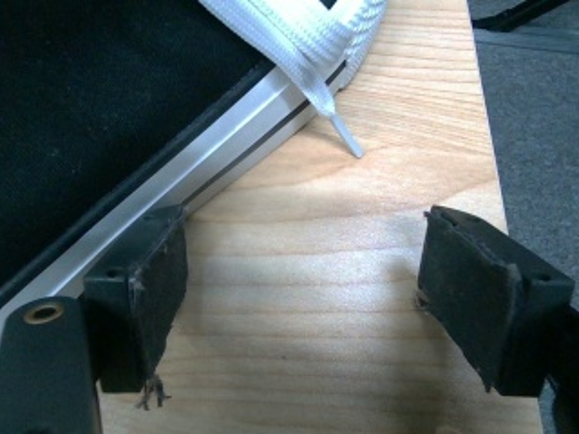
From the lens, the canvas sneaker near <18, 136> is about 69 mm away.
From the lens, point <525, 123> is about 967 mm away.
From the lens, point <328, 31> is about 108 mm away.
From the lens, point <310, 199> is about 121 mm away.
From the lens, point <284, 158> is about 129 mm away.
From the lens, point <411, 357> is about 100 mm away.
